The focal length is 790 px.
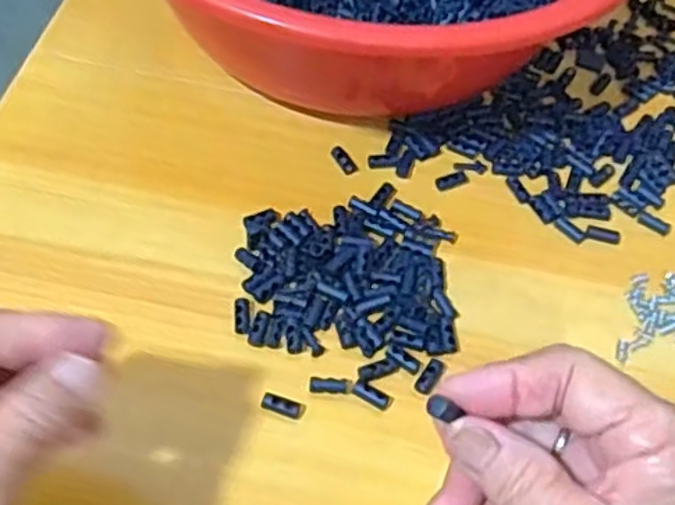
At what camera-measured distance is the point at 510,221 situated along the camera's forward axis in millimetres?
462

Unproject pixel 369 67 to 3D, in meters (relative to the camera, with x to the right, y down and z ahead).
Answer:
(0.019, -0.109, 0.465)

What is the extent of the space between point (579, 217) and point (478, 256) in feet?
0.227

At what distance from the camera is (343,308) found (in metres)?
0.413

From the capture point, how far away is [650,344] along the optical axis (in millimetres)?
425

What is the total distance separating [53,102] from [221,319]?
0.615 ft

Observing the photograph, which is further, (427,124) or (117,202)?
(427,124)

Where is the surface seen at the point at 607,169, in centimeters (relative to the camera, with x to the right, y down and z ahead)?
(16.7, -5.2, 48.9)

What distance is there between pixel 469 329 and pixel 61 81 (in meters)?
0.294

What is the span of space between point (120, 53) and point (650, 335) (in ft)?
1.202

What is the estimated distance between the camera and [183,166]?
0.466 metres

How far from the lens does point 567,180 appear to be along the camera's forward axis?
1.580ft

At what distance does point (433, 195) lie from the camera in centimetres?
46.5

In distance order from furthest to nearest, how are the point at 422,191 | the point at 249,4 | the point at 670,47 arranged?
the point at 670,47, the point at 422,191, the point at 249,4

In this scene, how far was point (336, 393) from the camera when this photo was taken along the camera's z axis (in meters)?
0.390

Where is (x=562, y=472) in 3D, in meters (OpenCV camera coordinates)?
(0.075, 0.074, 0.265)

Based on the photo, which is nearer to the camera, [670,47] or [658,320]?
[658,320]

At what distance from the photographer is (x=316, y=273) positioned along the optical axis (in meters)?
0.423

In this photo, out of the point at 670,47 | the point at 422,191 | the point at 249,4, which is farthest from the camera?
the point at 670,47

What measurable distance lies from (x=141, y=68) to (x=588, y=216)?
295mm

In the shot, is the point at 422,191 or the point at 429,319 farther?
the point at 422,191

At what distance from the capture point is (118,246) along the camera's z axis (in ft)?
1.397

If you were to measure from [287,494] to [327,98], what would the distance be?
0.238 m
